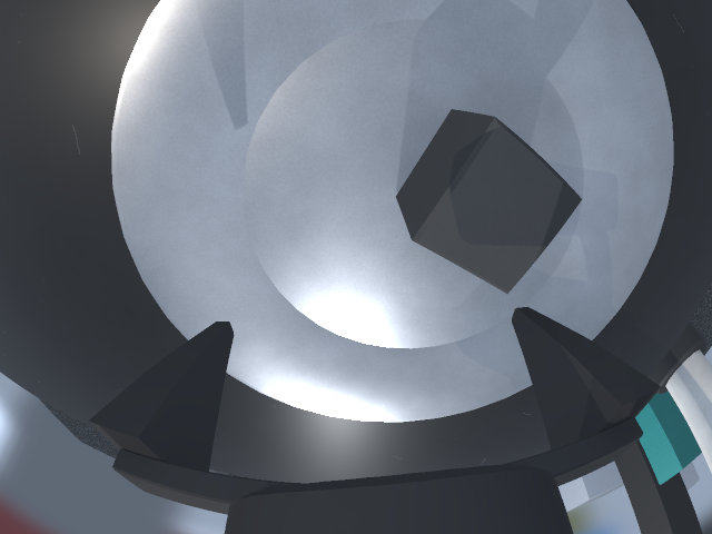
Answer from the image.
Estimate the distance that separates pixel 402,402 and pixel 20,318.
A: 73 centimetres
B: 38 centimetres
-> B: 38 centimetres
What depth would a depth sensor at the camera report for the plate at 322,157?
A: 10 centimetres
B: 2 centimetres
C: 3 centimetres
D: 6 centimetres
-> A: 10 centimetres
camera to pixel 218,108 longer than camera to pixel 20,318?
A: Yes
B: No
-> B: No
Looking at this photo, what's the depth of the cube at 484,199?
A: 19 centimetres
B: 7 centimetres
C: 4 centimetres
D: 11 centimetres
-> B: 7 centimetres
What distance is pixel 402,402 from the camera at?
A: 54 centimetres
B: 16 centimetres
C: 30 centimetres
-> B: 16 centimetres
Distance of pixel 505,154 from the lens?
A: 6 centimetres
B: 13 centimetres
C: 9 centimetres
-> A: 6 centimetres
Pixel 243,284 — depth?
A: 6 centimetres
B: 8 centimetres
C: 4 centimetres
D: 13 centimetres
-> D: 13 centimetres
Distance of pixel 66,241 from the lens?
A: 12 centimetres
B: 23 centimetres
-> A: 12 centimetres
